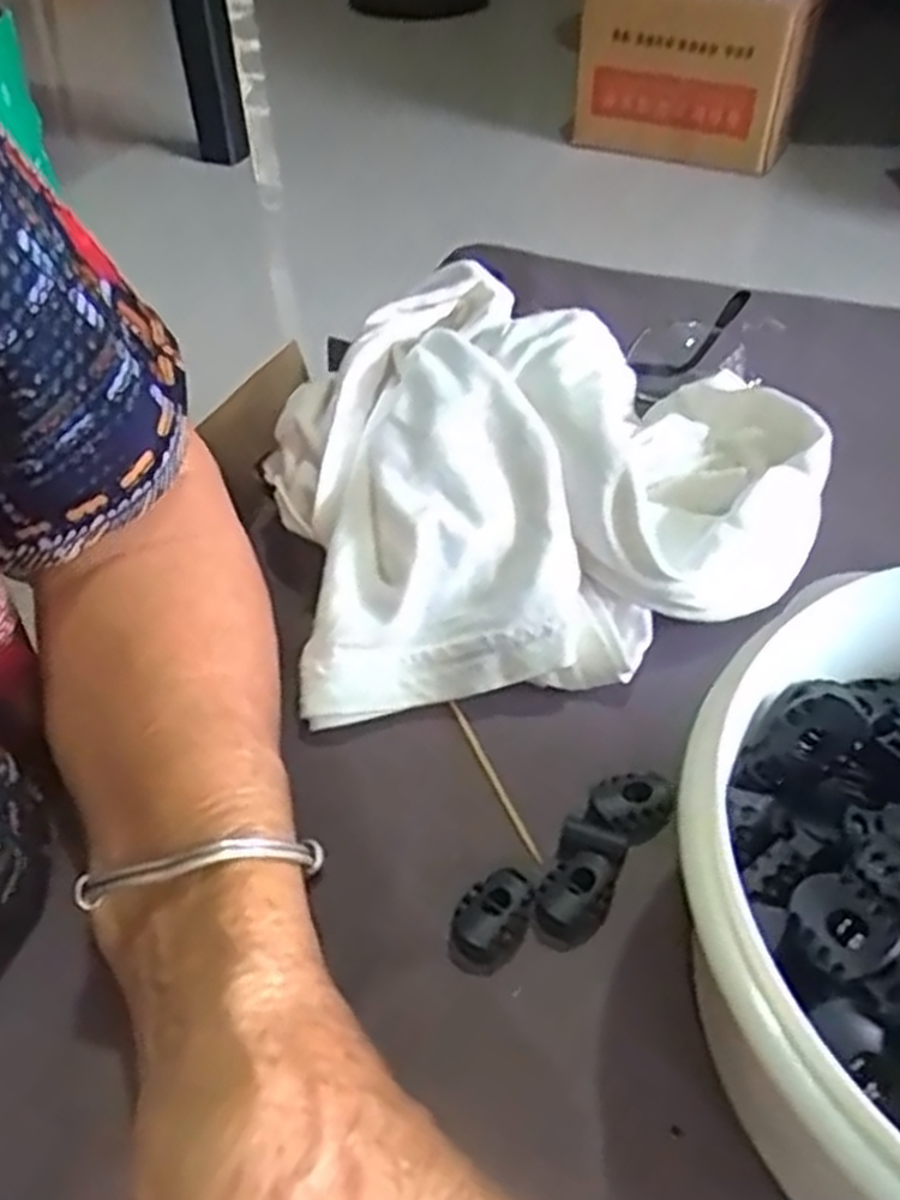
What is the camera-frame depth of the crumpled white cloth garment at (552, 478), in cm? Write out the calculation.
Opposite edges: (262, 470), (830, 470)
Physical size across the view ≈ 19.5 cm
Size in the image = 830 - 262 = 568 px
Focal length ≈ 940 px
Depth = focal length * physical size / size in the image = 940 * 19.5 / 568 = 32.3 cm
